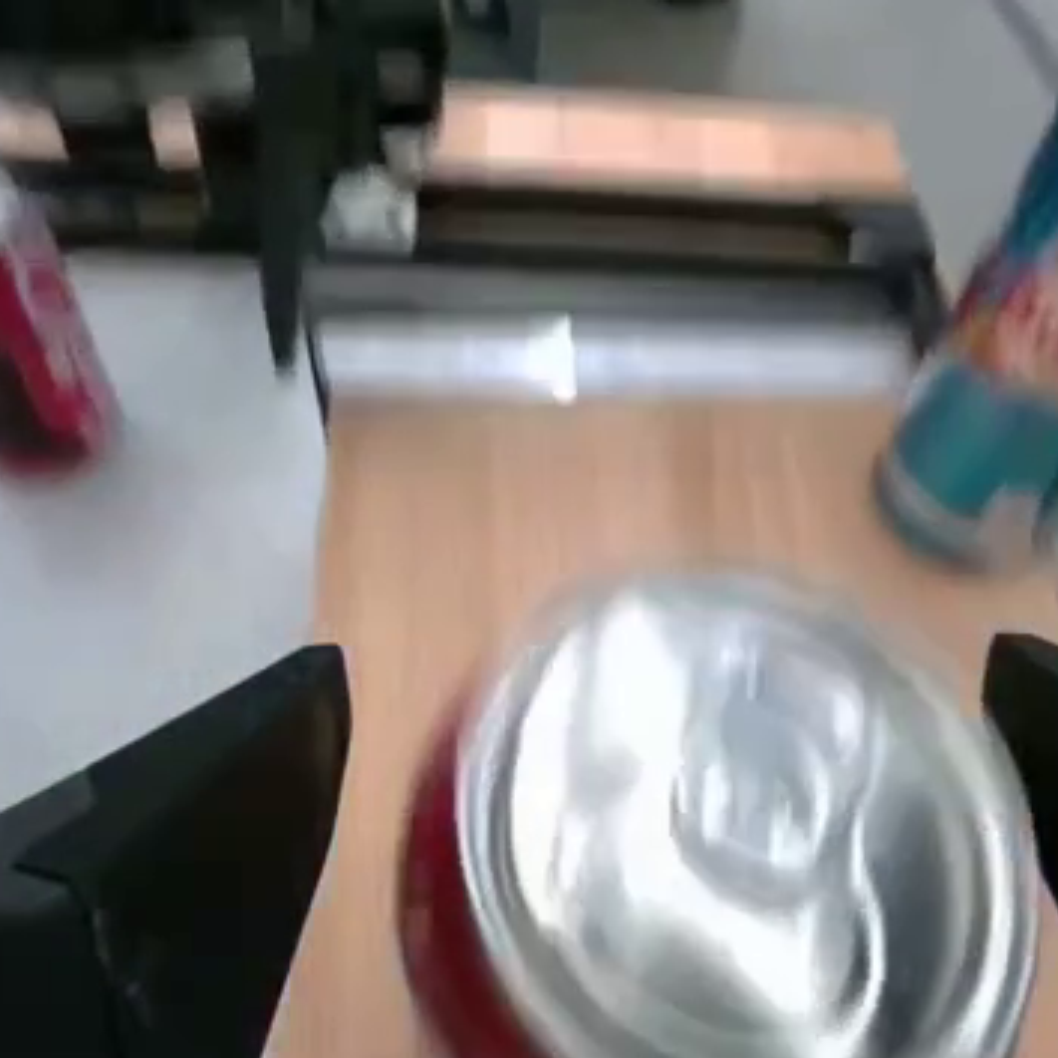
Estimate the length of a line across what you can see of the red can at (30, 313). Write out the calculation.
Real size ≈ 12.0 cm
Edge pixels: (8, 178), (56, 467)
Size in pixels = √((56 - 8)² + (467 - 178)²) = 293 px
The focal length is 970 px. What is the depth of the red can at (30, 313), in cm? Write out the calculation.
Distance from the camera = focal length · real size / size in pixels = 970 · 12.0 / 293 = 39.7 cm
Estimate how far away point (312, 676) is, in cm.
9.6
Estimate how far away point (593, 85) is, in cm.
217.1
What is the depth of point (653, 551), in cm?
26.4
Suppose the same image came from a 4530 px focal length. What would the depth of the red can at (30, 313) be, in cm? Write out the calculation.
Distance from the camera = focal length · real size / size in pixels = 4530 · 12.0 / 293 = 185.5 cm
